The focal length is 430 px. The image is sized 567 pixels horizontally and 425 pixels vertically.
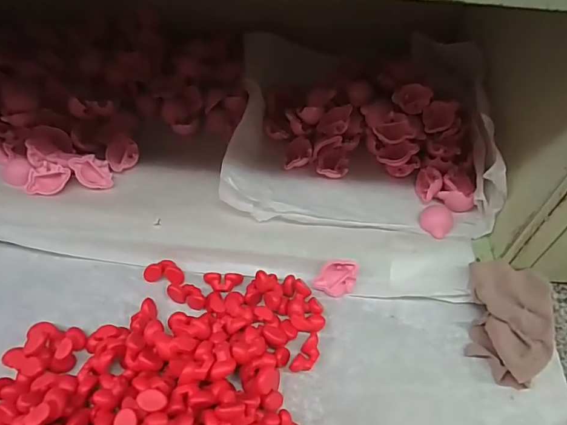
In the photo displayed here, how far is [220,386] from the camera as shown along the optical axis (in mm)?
278

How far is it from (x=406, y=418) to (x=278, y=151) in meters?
0.258

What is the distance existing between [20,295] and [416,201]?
340 millimetres

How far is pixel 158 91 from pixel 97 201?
0.450 feet

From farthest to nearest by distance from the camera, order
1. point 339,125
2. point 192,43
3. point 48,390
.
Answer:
point 192,43
point 339,125
point 48,390

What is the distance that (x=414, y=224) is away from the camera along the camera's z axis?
37.5cm

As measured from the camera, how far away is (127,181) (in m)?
0.390

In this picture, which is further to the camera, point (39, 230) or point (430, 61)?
point (430, 61)

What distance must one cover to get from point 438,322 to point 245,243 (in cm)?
16.9

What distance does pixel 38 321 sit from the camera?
32.2 centimetres

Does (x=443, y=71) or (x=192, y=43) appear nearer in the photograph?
(x=443, y=71)

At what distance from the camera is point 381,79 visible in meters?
0.436

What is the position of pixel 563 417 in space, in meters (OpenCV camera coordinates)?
(0.197, 0.145, 0.299)

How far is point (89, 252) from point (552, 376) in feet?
1.224

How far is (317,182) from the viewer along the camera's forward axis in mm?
405

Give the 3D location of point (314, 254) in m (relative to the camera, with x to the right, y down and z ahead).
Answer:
(0.026, 0.035, 0.357)

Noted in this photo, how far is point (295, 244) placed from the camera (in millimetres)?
359

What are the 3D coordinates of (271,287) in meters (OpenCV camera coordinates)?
(-0.009, 0.058, 0.331)

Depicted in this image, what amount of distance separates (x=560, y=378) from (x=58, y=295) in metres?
0.389

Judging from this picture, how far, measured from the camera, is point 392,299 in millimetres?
350

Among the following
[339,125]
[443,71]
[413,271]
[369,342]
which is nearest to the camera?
[369,342]

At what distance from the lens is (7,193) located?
37.2 centimetres

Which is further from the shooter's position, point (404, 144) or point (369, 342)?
point (404, 144)
